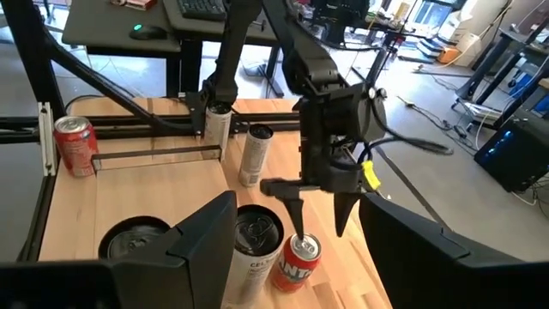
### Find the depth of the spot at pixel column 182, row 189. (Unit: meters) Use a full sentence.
The distance between the lens and the spot at pixel column 182, row 189 is 0.456 m.

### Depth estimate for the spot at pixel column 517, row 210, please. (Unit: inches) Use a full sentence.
Along the camera's viewing axis, the spot at pixel column 517, row 210 is 94.1 in out.

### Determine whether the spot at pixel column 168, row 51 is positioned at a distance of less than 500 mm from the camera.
No

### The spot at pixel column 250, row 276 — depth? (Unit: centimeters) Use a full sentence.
The distance between the lens and the spot at pixel column 250, row 276 is 25.6 cm.

